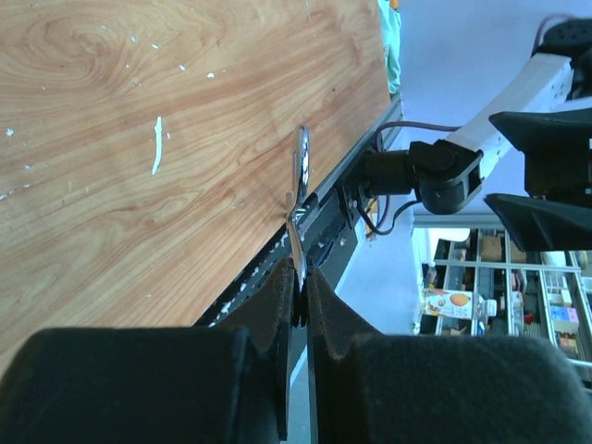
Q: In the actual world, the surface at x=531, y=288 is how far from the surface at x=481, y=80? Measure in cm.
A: 396.7 centimetres
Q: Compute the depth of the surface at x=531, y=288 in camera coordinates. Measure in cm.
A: 387.5 centimetres
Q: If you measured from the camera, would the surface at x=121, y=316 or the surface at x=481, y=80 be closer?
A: the surface at x=121, y=316
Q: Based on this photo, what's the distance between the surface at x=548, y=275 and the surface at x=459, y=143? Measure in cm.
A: 422.8 centimetres
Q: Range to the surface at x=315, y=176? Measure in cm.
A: 39.3 centimetres
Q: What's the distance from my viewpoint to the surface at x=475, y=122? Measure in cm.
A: 46.8 centimetres
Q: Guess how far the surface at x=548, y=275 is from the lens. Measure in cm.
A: 383.3 centimetres
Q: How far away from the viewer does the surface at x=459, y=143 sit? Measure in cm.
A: 45.1 centimetres
